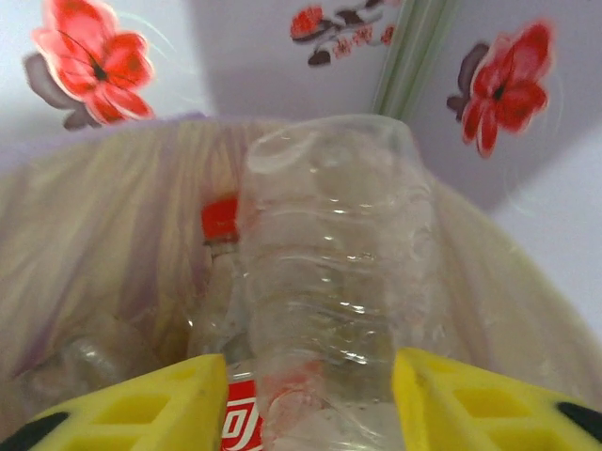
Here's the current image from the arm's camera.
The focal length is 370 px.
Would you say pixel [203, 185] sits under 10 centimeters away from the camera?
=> no
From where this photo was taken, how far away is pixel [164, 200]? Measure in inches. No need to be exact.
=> Maybe 7 inches.
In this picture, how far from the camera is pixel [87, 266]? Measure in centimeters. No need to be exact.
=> Roughly 18 centimeters.
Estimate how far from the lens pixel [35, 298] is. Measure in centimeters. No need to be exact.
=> The depth is 17 centimeters.
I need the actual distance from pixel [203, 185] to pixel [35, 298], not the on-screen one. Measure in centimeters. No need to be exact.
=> My estimate is 9 centimeters.
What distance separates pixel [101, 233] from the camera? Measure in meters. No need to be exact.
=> Its depth is about 0.17 meters.
